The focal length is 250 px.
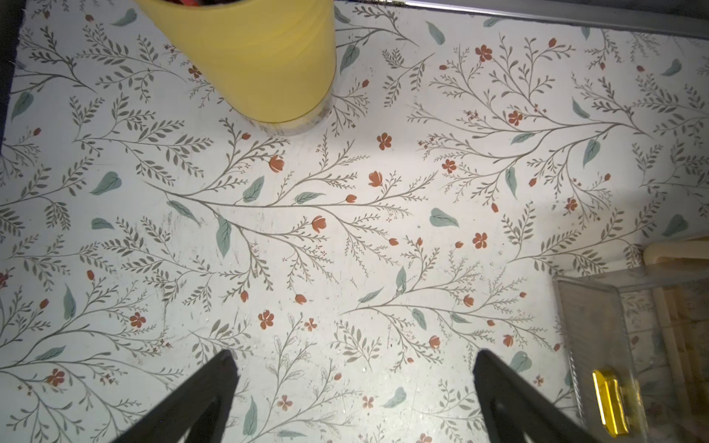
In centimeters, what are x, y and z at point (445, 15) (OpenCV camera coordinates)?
(10.2, -21.3, 27.6)

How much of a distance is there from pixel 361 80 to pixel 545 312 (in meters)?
0.30

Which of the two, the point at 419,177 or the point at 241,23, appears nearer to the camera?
the point at 241,23

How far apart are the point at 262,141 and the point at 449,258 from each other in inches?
8.99

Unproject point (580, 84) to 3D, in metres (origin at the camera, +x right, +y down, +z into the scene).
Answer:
(0.252, -0.142, 0.276)

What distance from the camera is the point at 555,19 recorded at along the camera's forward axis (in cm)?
28.0

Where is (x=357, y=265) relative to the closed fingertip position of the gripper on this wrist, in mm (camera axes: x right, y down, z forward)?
(3, -8, 162)

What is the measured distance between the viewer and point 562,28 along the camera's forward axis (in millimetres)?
279

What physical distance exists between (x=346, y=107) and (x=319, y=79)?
0.08m

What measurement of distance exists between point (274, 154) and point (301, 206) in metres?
0.06

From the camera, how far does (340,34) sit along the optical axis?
0.27m

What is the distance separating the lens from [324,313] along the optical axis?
0.832ft

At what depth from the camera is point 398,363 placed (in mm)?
253

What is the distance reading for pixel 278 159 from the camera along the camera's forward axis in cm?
26.1

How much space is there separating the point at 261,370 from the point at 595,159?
0.41 m

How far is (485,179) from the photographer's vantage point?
0.27 m

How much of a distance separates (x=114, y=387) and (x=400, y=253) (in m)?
0.31

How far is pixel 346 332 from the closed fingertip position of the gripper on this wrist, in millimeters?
167

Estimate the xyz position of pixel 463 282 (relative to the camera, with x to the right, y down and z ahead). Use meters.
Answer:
(0.114, 0.060, 0.260)

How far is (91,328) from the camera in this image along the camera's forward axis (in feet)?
0.81

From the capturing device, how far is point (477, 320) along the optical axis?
0.846ft

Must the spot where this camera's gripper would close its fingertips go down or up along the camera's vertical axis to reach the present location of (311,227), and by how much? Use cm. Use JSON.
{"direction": "up", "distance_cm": 4.4}

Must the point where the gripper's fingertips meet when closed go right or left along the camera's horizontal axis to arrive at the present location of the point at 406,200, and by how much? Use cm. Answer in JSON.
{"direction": "right", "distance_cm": 5.5}

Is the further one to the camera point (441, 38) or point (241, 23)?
point (441, 38)
